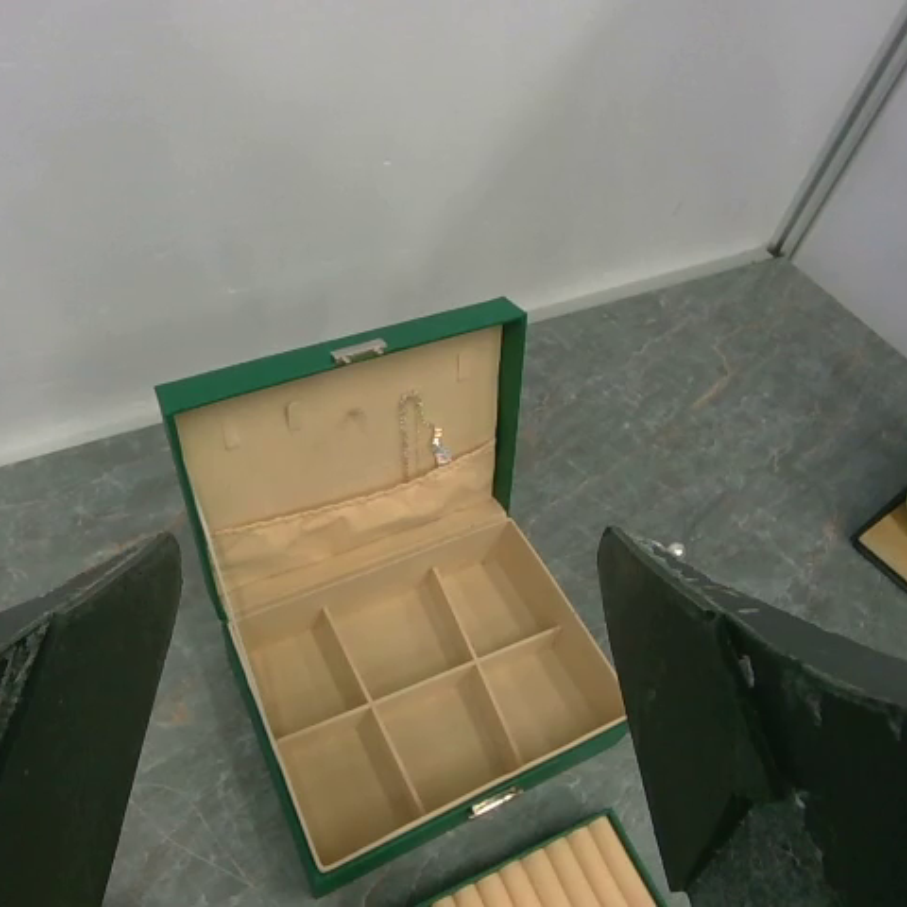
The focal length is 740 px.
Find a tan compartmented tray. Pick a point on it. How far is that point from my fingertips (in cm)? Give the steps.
Where the fingertips would meet: pixel (386, 548), depth: about 14.9 cm
Tan compartmented tray: pixel (418, 679), depth: about 53.8 cm
Ahead = object depth - fingertip depth = 53.8 - 14.9 = 38.9 cm
Right of the fingertips: about 1.9 cm
Down from the fingertips: about 14.3 cm
Distance = sqrt(ahead^2 + right^2 + down^2) = sqrt(38.9^2 + 1.9^2 + 14.3^2) = 41.5 cm
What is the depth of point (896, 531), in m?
0.649
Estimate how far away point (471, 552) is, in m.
0.579
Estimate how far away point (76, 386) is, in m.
0.635
